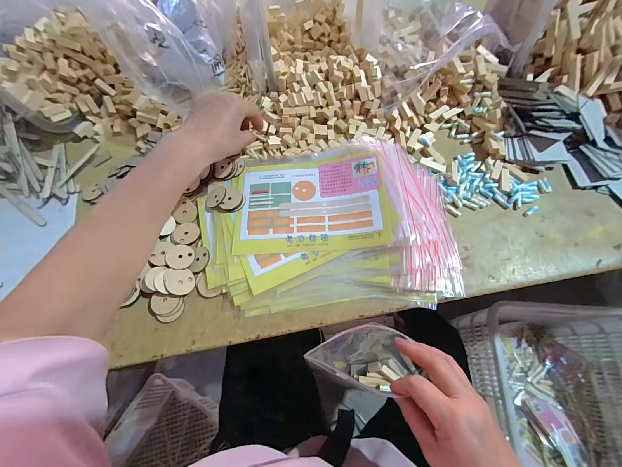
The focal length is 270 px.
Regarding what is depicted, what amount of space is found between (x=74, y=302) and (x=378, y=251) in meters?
0.313

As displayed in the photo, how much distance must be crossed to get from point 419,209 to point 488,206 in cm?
12.5

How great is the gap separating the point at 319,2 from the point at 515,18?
1.070 ft

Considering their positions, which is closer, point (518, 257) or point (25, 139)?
point (518, 257)

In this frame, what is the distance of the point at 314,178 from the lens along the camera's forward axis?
0.402 meters

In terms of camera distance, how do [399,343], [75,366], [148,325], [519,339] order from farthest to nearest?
[519,339]
[148,325]
[399,343]
[75,366]

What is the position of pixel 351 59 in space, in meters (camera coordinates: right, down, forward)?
(0.067, -0.292, 0.456)

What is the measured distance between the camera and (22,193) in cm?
42.1

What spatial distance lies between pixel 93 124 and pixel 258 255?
37.9 cm

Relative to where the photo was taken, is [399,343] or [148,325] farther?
[148,325]

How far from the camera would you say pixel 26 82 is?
409 mm

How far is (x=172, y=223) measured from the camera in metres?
0.392

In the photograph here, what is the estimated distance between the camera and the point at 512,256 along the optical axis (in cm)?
36.6

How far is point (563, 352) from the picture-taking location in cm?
93.8

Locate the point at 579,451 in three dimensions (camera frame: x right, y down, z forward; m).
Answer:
(0.789, 0.640, 0.797)

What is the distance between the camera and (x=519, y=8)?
16.97 inches

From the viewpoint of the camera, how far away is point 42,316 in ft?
0.688

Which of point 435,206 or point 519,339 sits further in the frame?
point 519,339

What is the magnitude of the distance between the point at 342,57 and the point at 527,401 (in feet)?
3.761

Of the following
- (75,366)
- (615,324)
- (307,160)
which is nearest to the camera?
(75,366)

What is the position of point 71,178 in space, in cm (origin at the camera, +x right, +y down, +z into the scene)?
(-37.6, -8.6, 42.6)

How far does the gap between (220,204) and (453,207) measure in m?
0.335

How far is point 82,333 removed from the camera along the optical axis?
23.8 cm
